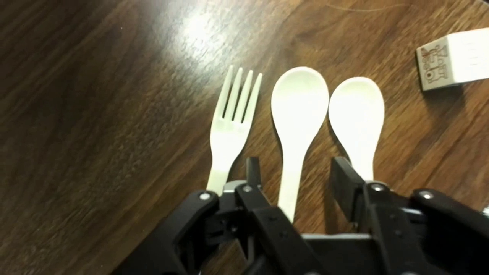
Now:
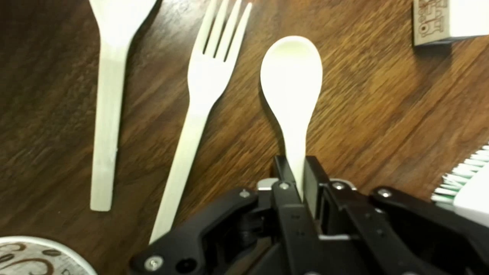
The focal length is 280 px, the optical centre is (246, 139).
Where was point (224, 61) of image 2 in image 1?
[241, 122]
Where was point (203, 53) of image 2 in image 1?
[223, 118]
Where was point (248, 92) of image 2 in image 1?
[266, 147]
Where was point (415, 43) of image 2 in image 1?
[424, 88]
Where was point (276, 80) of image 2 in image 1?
[290, 135]
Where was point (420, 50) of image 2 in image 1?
[429, 94]
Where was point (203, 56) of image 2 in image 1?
[223, 120]
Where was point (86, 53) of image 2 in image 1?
[126, 126]
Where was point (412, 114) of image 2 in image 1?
[431, 156]
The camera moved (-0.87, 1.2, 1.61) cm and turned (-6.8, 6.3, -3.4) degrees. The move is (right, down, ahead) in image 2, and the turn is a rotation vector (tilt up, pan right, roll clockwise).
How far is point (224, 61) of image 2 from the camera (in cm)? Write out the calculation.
Match in image 1: (241, 122)
Lens distortion: small
With the camera's turn undone = (241, 122) rotated by (6.8, -6.3, 3.4) degrees = (212, 87)
Parallax in y = 87 - 61 = 26 px
Pixels from centre = 87 - 139 = -52 px
Depth = (focal length · move down - pixels from centre · move ahead) / parallax = (280 · 1.2 - (-52) · 1.61) / 26 = (336 - (-83.72)) / 26 = 419.72 / 26 = 16.1 cm
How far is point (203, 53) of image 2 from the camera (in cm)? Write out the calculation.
Match in image 1: (223, 118)
Lens distortion: small
With the camera's turn undone = (223, 118) rotated by (6.8, -6.3, 3.4) degrees = (193, 81)
Parallax in y = 81 - 53 = 28 px
Pixels from centre = 81 - 139 = -58 px
Depth = (focal length · move down - pixels from centre · move ahead) / parallax = (280 · 1.2 - (-58) · 1.61) / 28 = (336 - (-93.38)) / 28 = 429.38 / 28 = 15.3 cm
